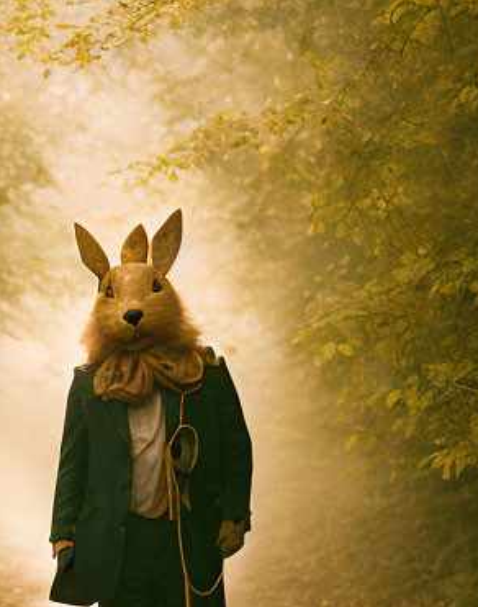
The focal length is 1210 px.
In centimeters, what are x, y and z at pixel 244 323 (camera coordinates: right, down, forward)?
(8, 31, 1885)

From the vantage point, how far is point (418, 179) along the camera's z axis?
27.8 ft

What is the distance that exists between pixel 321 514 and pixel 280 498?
3113mm

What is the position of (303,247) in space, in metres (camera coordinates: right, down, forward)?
(0.71, -0.62, 13.57)

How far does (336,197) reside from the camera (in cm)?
735

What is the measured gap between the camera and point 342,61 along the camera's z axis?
11.3m

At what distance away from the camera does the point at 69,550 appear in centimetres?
548

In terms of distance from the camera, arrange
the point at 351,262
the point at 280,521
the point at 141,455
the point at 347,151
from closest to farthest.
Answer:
1. the point at 141,455
2. the point at 347,151
3. the point at 351,262
4. the point at 280,521

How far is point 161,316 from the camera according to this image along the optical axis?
567 centimetres

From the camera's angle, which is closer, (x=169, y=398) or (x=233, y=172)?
(x=169, y=398)

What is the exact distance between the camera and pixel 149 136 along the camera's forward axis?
17.5 meters

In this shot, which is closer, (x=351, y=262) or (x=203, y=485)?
(x=203, y=485)

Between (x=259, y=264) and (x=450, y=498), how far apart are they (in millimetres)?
5558

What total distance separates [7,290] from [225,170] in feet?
9.32

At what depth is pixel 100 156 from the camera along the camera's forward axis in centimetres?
1787

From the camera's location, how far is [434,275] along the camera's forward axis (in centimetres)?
671

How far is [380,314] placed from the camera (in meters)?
6.88

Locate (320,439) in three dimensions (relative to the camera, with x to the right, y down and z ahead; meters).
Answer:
(1.17, 1.98, 17.76)

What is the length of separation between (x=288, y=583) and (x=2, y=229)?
17.5 ft

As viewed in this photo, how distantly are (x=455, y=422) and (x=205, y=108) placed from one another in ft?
26.7

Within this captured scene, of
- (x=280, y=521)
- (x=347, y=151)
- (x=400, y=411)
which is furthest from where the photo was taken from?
(x=280, y=521)

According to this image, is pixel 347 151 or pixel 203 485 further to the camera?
pixel 347 151

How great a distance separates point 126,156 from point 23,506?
779cm
